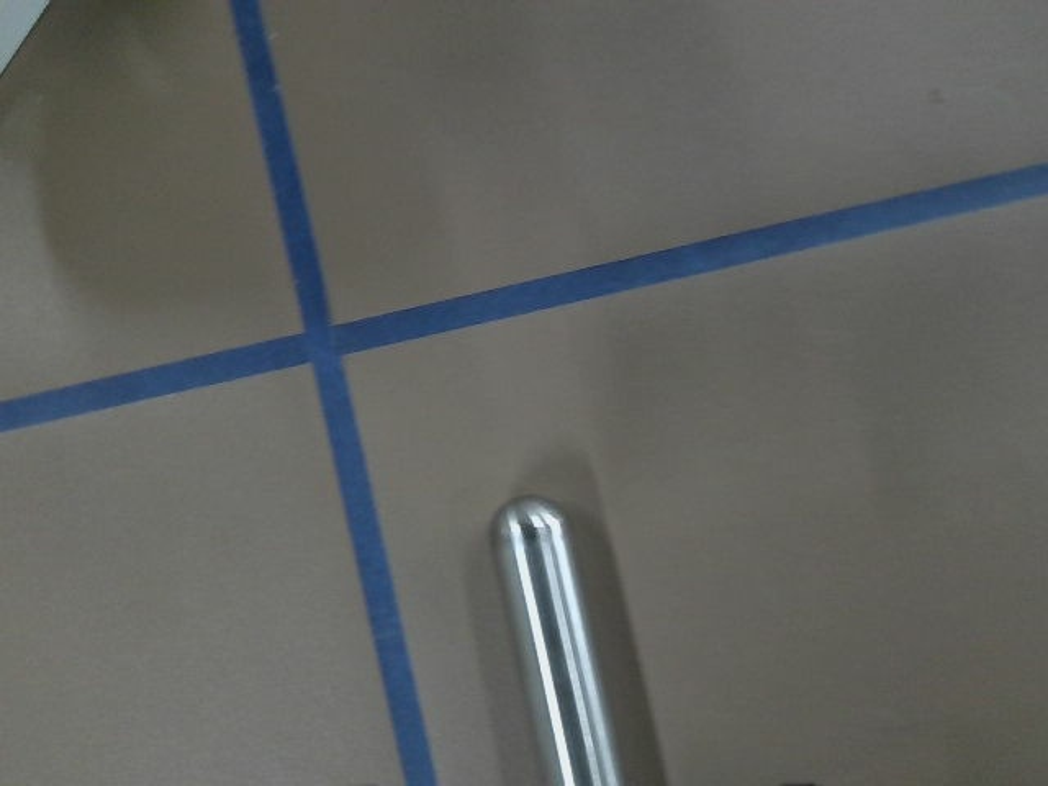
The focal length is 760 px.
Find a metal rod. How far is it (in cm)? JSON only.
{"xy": [573, 724], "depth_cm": 22.5}
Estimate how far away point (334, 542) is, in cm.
23.7
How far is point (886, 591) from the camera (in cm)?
23.0
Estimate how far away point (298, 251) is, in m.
0.241
